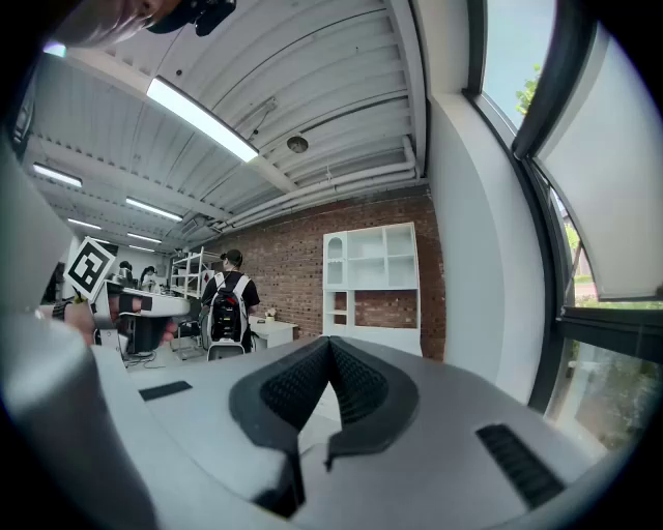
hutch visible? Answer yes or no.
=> Yes
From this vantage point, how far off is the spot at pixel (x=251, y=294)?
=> Approximately 4.3 ft
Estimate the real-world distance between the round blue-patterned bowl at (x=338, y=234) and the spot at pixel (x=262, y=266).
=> Not in the image
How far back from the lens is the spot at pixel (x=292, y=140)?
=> Approximately 3.7 ft
